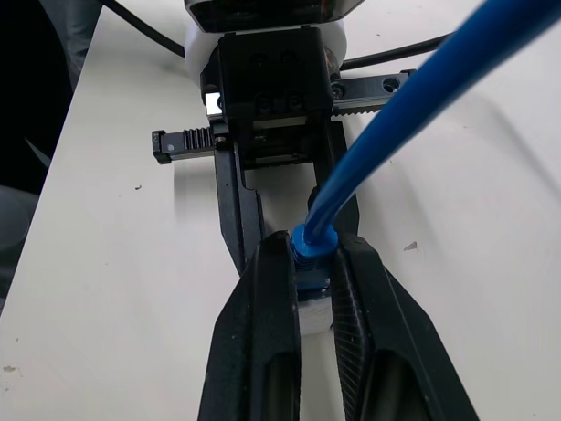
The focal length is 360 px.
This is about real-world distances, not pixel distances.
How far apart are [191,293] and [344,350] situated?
8.8 cm

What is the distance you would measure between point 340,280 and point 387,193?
108 mm

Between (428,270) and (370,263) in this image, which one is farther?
(428,270)

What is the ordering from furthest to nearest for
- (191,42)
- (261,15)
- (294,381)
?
(191,42) → (261,15) → (294,381)

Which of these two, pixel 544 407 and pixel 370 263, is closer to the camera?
pixel 370 263

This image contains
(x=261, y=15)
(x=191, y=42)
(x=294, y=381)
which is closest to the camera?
(x=294, y=381)

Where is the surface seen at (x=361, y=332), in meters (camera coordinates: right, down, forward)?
(0.014, 0.021, 0.064)

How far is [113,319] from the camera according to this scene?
0.467ft

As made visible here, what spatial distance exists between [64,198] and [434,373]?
173mm

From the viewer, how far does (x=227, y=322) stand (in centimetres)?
6.6

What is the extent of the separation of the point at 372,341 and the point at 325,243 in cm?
2.7

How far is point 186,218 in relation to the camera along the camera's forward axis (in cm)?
16.3

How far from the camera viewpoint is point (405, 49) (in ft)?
0.70

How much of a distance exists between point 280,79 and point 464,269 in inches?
4.41

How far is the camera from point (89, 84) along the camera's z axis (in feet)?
0.68

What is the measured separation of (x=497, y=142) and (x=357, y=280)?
0.17 meters

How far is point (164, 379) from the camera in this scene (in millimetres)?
131

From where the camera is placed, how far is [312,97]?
0.12 meters

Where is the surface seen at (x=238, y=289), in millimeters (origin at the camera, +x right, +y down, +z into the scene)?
(-8, 16, 72)

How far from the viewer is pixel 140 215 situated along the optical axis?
0.540 feet

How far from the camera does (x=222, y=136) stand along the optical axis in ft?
0.41

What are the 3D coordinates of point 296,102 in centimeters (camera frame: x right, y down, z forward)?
(0.5, -3.5, 11.7)

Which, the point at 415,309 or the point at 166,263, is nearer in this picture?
the point at 415,309
